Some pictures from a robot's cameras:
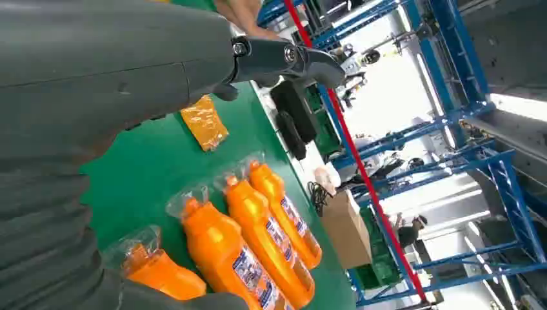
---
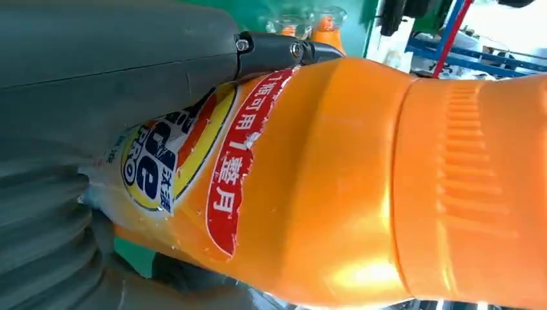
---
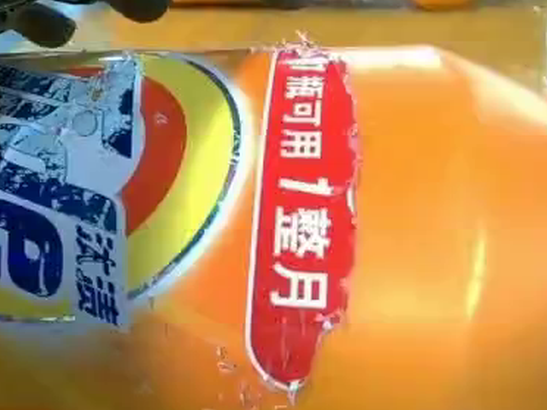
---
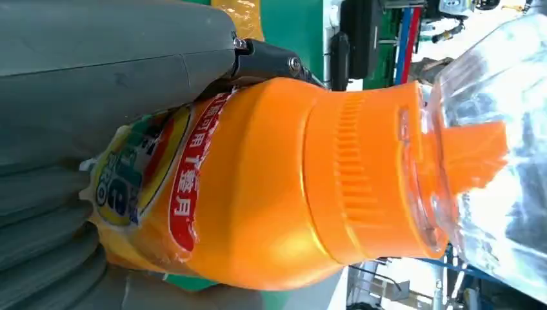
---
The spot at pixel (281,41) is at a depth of 578 mm.
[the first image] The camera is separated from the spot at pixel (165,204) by 377 mm.
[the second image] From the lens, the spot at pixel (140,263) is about 357 mm away.
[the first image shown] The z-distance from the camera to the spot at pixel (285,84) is 988 mm.
